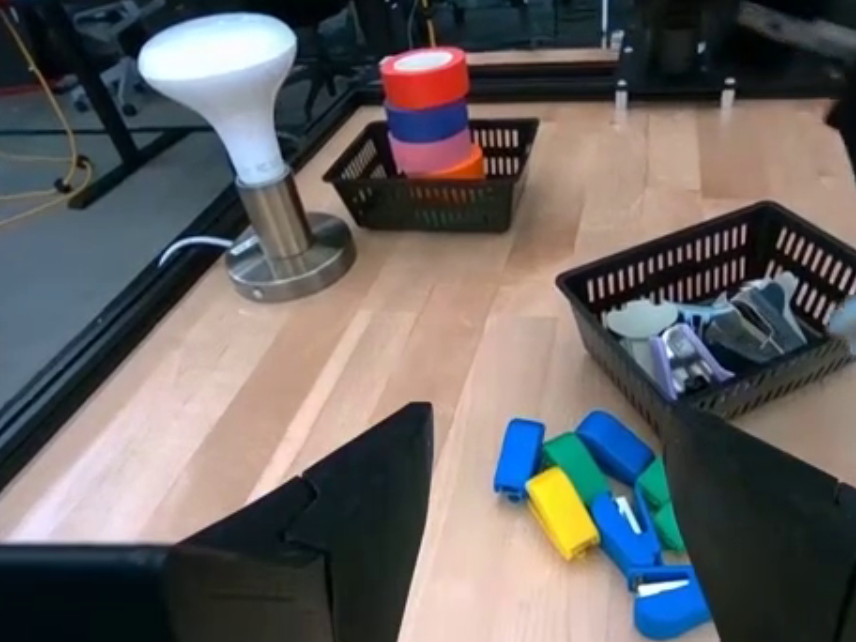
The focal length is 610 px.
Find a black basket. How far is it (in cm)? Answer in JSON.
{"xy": [395, 203], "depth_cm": 47.8}
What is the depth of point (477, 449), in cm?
32.6
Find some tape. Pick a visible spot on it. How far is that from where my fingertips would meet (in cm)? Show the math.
Where the fingertips would meet: at (546, 430), depth: about 11.0 cm
Tape: at (423, 74), depth: about 42.0 cm
Ahead = object depth - fingertip depth = 42.0 - 11.0 = 31.0 cm
Right of the fingertips: about -5.6 cm
Down from the fingertips: about -19.2 cm
Straight-line distance = sqrt(ahead^2 + right^2 + down^2) = sqrt(31.0^2 + (-5.6)^2 + (-19.2)^2) = 36.9 cm
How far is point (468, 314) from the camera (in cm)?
41.3
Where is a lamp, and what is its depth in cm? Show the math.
Position in the image: (214, 62)
Edges: (201, 17), (320, 287)
Span in pixels = sqrt((320 - 201)^2 + (287 - 17)^2) = 295 px
Actual span: about 18.6 cm
Distance from the camera = focal length * actual span / span in pixels = 610 * 18.6 / 295 = 38.5 cm
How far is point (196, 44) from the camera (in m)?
0.357
